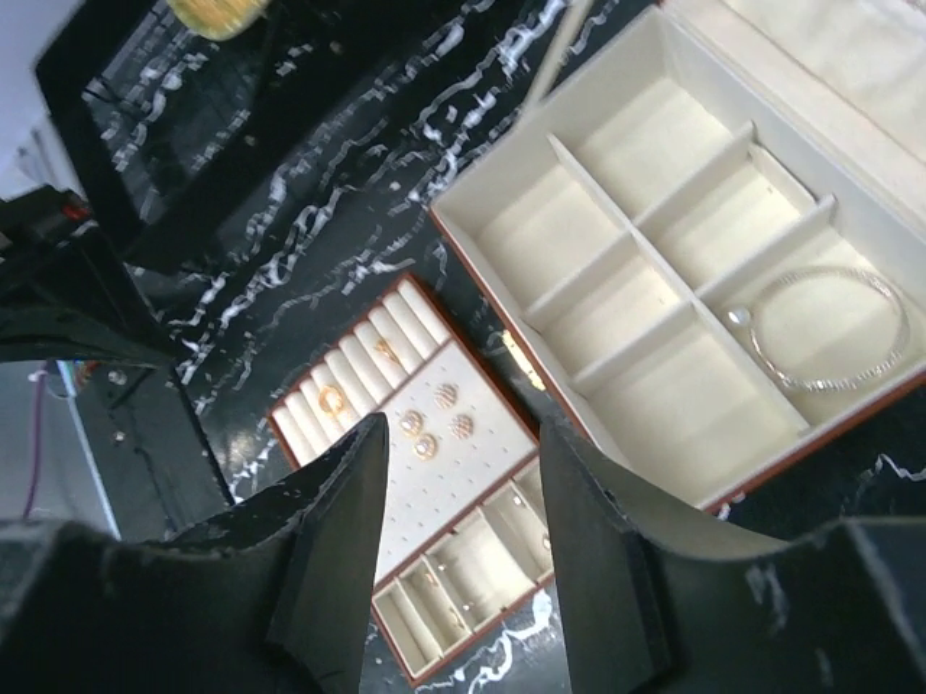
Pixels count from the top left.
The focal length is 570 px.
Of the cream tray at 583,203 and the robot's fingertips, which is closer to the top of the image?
the cream tray at 583,203
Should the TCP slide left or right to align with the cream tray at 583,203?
right
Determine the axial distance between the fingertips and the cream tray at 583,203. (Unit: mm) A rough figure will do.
approx. 225 mm
